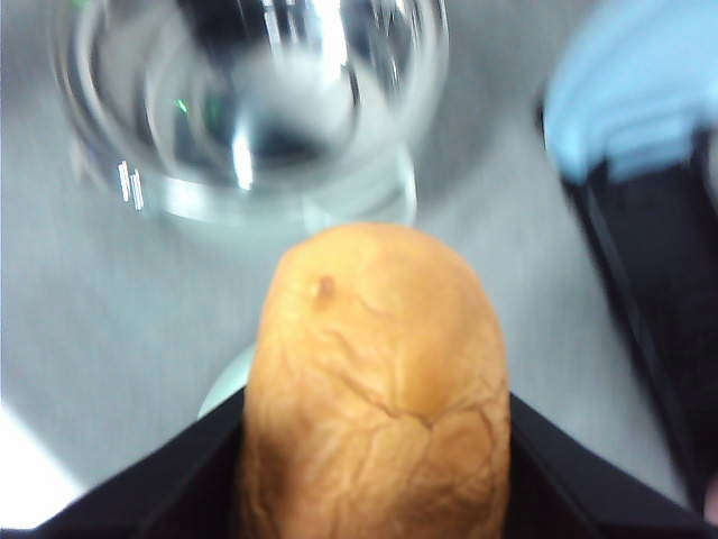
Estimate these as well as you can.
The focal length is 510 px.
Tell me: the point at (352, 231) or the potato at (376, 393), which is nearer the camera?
The potato at (376, 393) is in front.
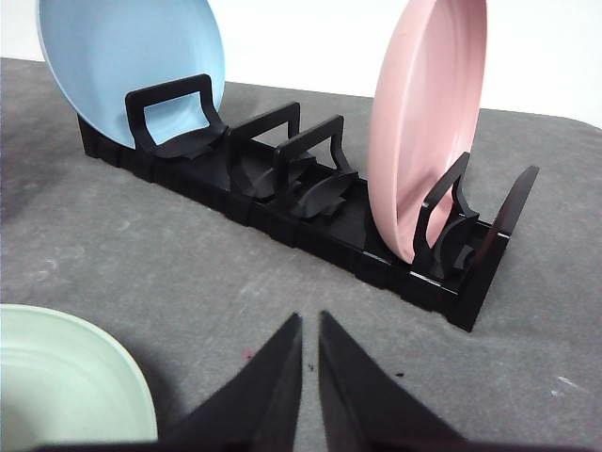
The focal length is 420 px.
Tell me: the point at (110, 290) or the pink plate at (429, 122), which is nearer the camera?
The point at (110, 290) is in front.
